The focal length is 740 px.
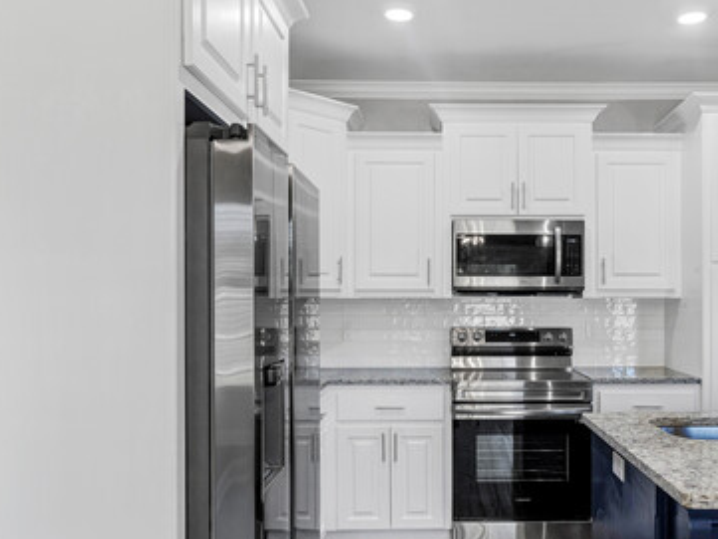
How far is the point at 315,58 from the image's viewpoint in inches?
164

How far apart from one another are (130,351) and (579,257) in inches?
113

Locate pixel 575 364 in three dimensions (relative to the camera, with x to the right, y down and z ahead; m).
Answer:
(1.32, 0.58, 4.35)

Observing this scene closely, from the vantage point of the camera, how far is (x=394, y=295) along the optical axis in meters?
4.13

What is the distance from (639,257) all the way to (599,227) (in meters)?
0.29

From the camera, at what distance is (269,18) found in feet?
8.13

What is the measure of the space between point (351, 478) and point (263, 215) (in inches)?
93.4

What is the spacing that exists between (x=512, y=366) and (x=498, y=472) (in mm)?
748

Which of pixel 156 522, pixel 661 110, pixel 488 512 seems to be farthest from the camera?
pixel 661 110

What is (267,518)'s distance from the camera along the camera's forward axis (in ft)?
6.04

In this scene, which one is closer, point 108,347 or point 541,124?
point 108,347

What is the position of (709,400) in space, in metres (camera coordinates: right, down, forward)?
(1.83, 0.69, 3.66)

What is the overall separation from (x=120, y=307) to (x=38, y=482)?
1.35ft

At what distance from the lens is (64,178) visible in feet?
5.53

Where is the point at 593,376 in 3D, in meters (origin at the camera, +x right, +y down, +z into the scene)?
(1.26, 0.58, 3.84)

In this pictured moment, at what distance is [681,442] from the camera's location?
1.87 m

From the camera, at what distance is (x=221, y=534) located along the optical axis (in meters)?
1.66

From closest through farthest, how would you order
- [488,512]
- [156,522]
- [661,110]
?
[156,522], [488,512], [661,110]

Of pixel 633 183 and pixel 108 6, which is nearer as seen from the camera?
pixel 108 6

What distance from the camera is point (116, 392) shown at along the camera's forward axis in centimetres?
165

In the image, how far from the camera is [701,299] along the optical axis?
3717mm

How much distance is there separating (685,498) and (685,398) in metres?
2.54
